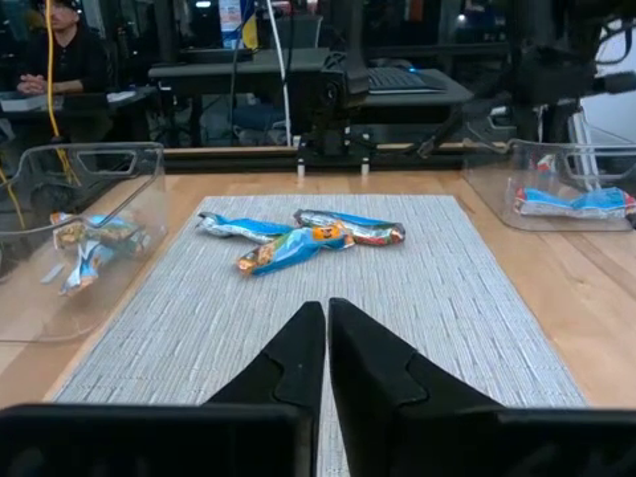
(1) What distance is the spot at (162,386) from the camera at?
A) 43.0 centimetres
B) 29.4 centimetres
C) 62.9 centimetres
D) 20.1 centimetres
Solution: B
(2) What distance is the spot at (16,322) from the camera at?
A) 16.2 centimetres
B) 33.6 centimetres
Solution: B
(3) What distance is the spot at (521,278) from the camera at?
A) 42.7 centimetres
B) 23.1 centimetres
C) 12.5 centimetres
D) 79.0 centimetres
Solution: A
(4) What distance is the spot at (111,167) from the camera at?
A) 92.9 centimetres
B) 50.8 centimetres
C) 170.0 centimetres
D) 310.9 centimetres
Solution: B
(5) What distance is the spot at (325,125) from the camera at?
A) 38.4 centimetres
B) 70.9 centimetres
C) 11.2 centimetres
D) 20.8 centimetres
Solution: B
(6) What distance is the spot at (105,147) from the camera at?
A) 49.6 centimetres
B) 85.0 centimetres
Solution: A
